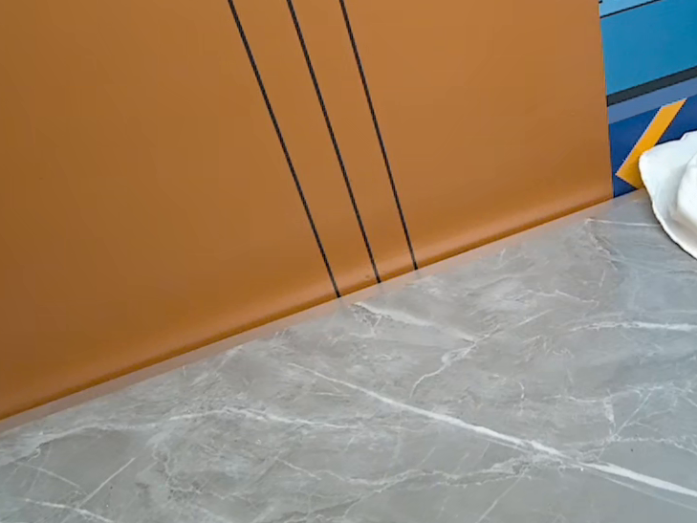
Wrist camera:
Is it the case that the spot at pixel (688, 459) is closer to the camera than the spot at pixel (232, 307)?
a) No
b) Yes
b
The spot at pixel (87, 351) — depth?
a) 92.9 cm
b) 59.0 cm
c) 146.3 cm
b
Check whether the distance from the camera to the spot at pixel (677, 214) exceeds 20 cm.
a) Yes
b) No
a
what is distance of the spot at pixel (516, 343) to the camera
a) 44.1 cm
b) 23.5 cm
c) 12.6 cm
a
